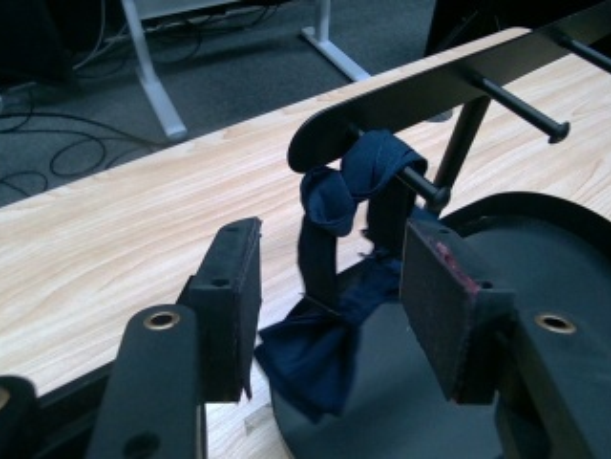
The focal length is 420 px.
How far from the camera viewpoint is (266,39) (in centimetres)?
177.9

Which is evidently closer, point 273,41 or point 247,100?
point 247,100

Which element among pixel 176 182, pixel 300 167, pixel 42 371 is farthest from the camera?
pixel 176 182

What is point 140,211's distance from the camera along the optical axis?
361mm

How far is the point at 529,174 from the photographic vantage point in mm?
404

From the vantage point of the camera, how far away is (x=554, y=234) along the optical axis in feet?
1.17

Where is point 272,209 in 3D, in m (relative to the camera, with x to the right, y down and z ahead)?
(-0.030, -0.018, 0.368)

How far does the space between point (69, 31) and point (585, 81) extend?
5.656 feet

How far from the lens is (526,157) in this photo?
418 mm

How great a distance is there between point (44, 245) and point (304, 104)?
11.64 inches

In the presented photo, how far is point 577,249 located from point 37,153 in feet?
4.84

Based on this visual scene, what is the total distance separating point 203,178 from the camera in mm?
389

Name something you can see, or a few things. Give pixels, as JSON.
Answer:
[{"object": "bow tie", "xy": [337, 278]}]

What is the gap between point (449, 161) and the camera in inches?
9.27

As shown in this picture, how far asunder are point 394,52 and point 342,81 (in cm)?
33.5

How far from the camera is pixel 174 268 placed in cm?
32.7

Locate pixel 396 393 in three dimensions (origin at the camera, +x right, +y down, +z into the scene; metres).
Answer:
(0.059, 0.106, 0.270)
